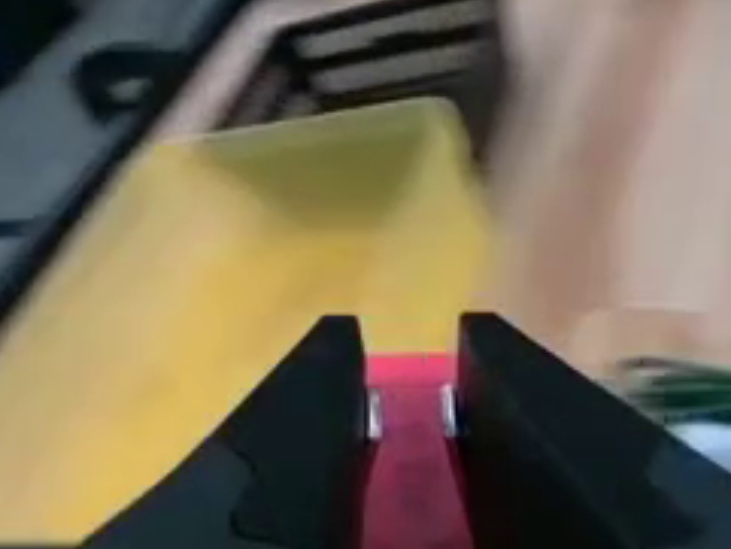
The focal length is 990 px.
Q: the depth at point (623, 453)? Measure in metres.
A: 0.074
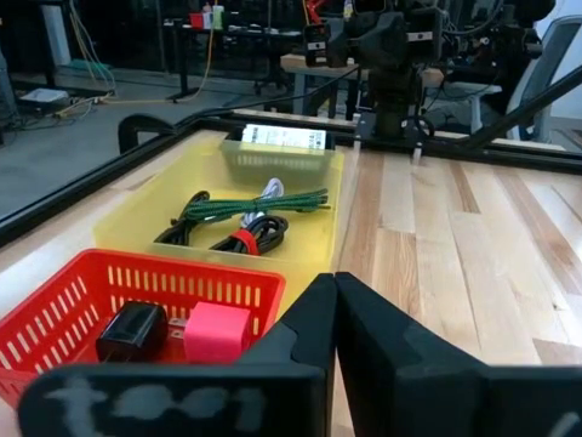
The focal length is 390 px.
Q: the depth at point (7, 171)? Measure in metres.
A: 2.733
